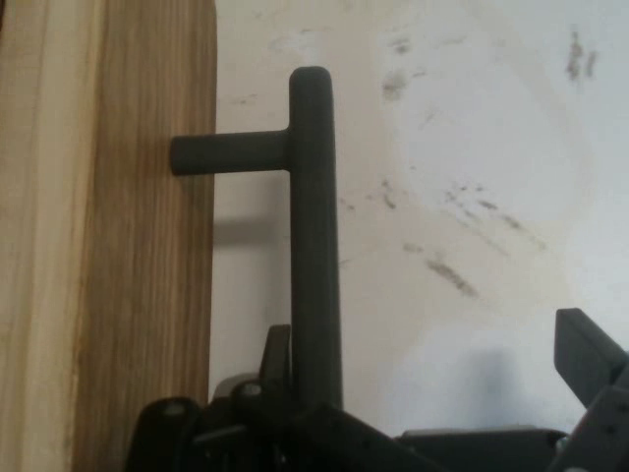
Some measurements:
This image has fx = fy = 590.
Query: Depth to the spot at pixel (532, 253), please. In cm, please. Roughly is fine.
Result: The spot at pixel (532, 253) sits about 24 cm away.
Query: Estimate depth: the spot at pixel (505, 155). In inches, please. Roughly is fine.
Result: Estimated at 10 in.
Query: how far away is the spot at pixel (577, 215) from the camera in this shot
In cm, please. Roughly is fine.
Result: It's about 25 cm away.
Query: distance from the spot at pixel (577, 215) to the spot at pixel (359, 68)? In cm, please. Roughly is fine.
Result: About 12 cm, straight-line.
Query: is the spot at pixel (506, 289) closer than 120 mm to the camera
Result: no
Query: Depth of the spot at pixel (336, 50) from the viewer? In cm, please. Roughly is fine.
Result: Depth: 28 cm.
